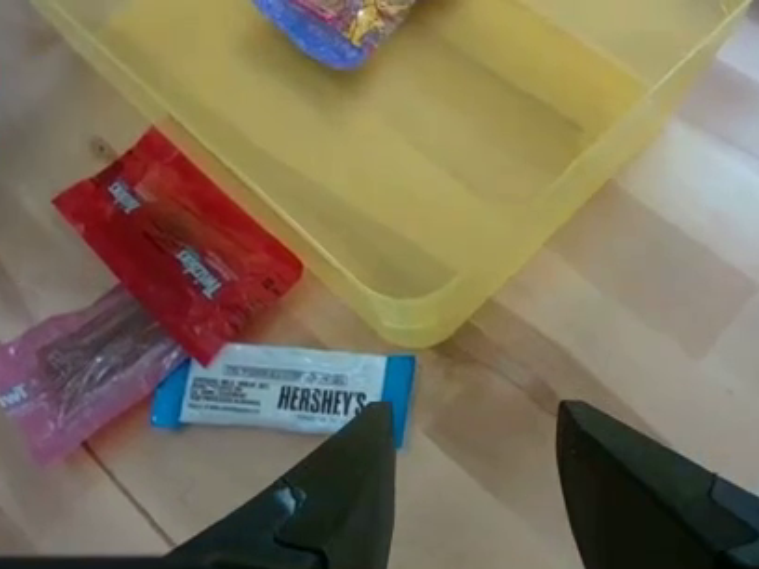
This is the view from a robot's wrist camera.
Prompt: Planning a pinch grasp on the pink packet at pixel column 77, row 369: how wide is it? Measure in millimeters. A rough figure will do. Write numbers in words.
Response: Fifty-nine millimetres.

Prompt: What's the depth to the pink packet at pixel column 77, row 369? Measure in millimeters. A rough figure will do. Write numbers in words.
Response: Two hundred twenty millimetres.

Prompt: How far into the scene is the red packet at pixel column 177, row 237, counting from the camera? Measure in millimeters. A rough figure will do. Write numbers in words.
Response: Two hundred thirty-five millimetres.

